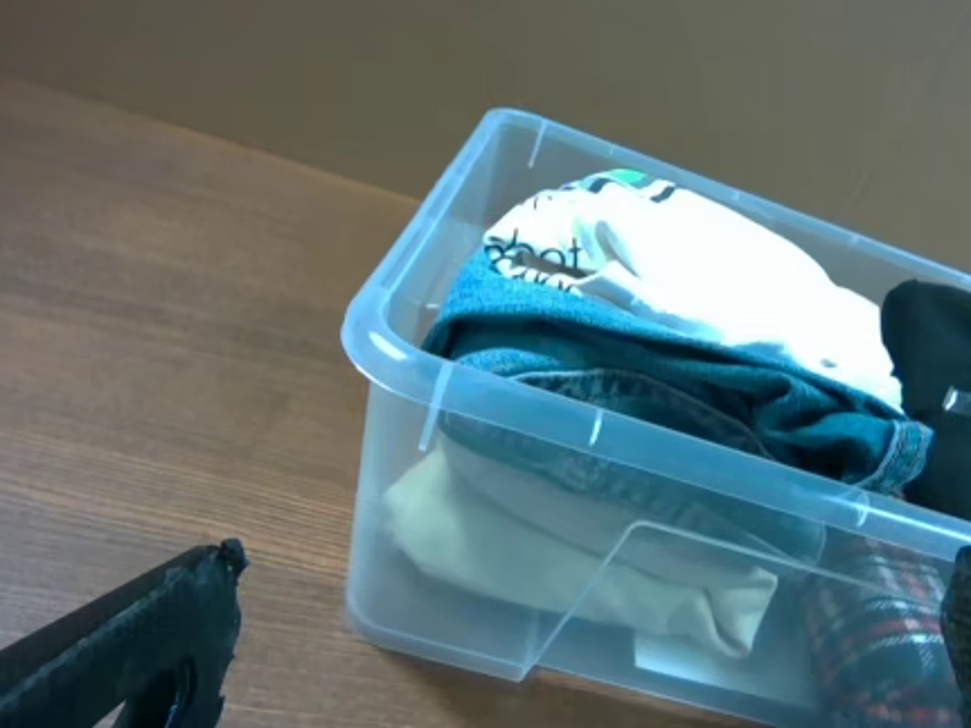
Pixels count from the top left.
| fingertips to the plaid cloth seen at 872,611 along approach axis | 4.2 in. |
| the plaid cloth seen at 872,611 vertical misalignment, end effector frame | 4.8 in down. |
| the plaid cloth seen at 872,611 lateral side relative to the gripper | Right. |
